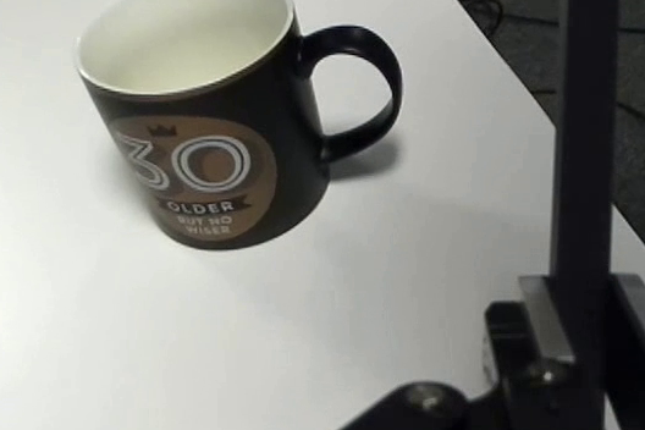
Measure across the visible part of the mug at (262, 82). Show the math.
Actual span ≈ 11.0 cm
Endpoints: (124, 155), (364, 29)
Apparent span = √((364 - 124)² + (155 - 29)²) = 271 px
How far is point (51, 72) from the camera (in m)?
0.483
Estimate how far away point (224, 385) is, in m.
0.325
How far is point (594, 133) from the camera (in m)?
0.165
